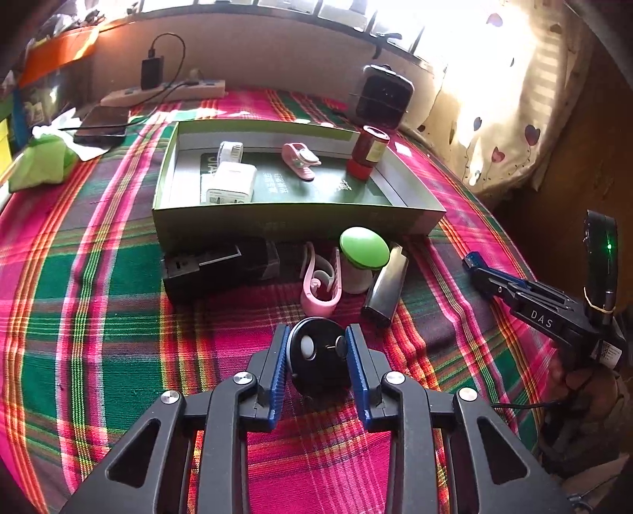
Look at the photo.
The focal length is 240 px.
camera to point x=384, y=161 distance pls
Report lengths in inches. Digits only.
10.9

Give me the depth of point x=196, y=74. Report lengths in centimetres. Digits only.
32.3

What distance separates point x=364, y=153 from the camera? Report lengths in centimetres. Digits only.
23.4

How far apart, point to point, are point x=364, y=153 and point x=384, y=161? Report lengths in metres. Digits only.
0.055

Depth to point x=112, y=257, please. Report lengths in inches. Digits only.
4.8

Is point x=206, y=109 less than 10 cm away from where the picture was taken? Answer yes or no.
no

